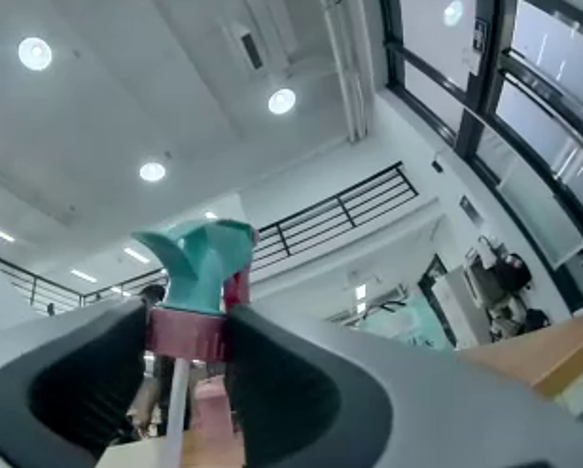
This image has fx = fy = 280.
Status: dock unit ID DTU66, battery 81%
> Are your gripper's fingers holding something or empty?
They are holding something, a spray bottle top.
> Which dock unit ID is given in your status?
The dock unit ID is DTU66.
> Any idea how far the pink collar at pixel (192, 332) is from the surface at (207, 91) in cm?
469 centimeters or so.
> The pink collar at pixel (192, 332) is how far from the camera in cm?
The pink collar at pixel (192, 332) sits about 9 centimeters away.
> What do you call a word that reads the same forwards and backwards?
A palindrome
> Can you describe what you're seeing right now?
I see my gripper holding a teal spray nozzle with a dark pink collar and a pale tube, in a bright, high-ceilinged room with a black-railed balcony and tall windows.
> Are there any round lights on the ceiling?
Yes, several round lights are on the ceiling.
